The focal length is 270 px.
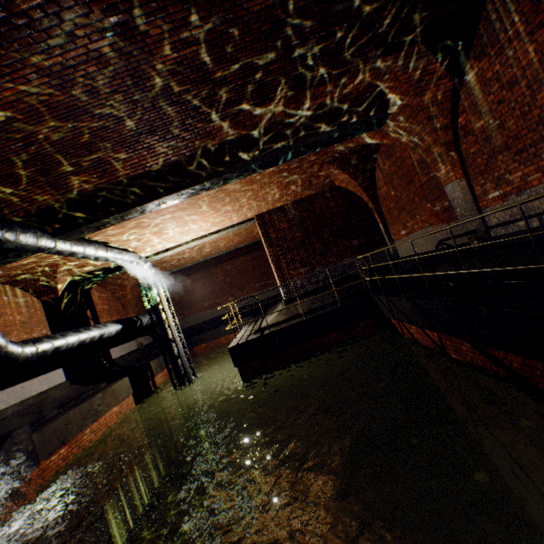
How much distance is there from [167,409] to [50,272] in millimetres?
7797

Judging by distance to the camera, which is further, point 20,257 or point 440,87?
point 20,257

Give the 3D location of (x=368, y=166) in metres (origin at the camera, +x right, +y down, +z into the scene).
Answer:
(3.65, -4.00, 10.28)

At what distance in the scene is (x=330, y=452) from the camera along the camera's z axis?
8.71 metres

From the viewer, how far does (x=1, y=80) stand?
311cm

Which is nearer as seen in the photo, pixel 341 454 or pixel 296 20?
pixel 296 20

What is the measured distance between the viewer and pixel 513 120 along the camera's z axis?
4.97 metres

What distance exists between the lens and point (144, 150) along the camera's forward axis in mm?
5281

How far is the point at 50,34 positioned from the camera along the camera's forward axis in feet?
9.16

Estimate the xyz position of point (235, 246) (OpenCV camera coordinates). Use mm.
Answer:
(-2239, -1570, 16469)

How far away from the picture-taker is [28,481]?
20.5ft

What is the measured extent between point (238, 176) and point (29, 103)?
4.07 metres

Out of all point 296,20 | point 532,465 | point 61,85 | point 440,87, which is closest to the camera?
point 61,85

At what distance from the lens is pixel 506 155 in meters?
5.34

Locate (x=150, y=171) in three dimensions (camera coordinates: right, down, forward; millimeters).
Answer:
(-2624, -2167, 5852)

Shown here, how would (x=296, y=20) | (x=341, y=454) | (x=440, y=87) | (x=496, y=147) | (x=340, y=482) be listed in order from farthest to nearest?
(x=341, y=454), (x=340, y=482), (x=440, y=87), (x=496, y=147), (x=296, y=20)

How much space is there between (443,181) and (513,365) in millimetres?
4768

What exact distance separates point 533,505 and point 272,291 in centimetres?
1737

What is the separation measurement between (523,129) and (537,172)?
80 centimetres

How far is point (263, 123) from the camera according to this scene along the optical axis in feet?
18.7

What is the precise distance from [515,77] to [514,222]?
8.70ft

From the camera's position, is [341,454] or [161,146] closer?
[161,146]

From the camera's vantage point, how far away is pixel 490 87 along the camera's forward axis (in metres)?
5.16
